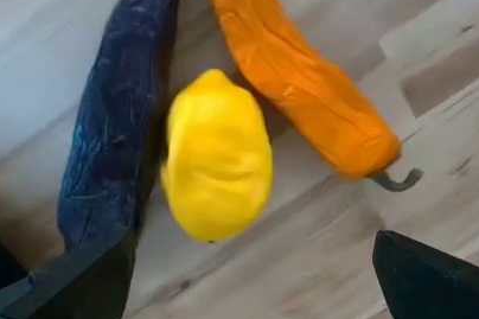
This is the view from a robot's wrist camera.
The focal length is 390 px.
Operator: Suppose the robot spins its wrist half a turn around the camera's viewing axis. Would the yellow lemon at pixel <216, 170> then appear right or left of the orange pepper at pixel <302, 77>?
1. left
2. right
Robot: 2. right
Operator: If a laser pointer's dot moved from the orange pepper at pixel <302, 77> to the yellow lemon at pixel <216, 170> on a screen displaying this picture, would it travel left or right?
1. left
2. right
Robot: 1. left
